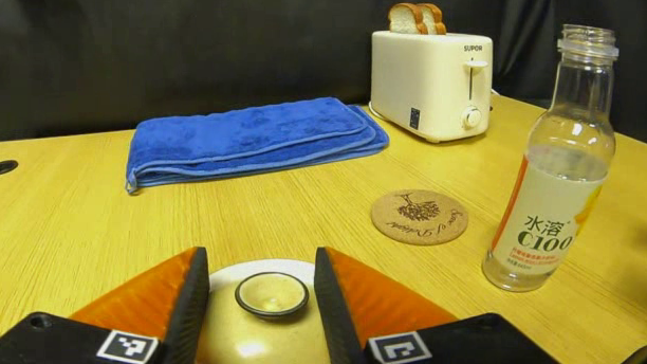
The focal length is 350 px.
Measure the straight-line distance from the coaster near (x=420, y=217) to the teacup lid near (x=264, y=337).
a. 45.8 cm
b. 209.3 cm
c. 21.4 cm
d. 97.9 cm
c. 21.4 cm
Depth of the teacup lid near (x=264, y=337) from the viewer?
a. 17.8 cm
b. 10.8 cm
b. 10.8 cm
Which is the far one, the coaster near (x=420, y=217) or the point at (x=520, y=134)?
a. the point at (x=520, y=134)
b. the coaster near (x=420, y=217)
a. the point at (x=520, y=134)
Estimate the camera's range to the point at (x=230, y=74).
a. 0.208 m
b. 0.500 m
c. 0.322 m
b. 0.500 m
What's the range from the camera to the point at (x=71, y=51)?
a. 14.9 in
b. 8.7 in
a. 14.9 in
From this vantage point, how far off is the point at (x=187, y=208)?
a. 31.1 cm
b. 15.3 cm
a. 31.1 cm
